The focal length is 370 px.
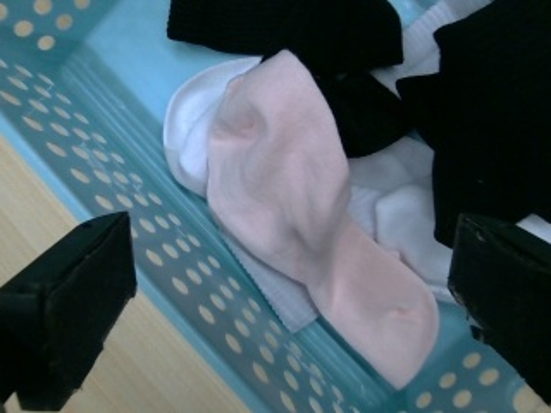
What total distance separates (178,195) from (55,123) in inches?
2.80

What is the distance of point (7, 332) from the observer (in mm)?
58

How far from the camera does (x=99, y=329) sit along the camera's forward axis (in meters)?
0.075

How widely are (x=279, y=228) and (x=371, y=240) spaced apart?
47 millimetres

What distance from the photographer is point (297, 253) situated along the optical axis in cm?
17.5

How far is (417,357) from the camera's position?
0.598 ft

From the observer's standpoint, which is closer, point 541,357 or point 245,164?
point 541,357

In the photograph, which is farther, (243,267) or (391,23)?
(243,267)

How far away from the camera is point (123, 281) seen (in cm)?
8.6

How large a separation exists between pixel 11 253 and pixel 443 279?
0.808ft

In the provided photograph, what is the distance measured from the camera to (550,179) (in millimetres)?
150

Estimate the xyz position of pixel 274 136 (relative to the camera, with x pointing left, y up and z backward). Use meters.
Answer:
(0.001, 0.029, -0.155)

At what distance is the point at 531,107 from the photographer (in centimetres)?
14.4

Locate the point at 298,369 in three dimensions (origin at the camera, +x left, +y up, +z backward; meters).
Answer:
(-0.011, -0.075, -0.173)

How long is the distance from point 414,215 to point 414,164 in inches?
1.16

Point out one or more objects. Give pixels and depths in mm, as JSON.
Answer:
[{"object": "pink sock", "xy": [300, 207], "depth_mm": 163}]

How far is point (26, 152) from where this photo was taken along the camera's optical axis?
13.3 centimetres

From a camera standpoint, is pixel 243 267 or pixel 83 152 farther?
pixel 243 267
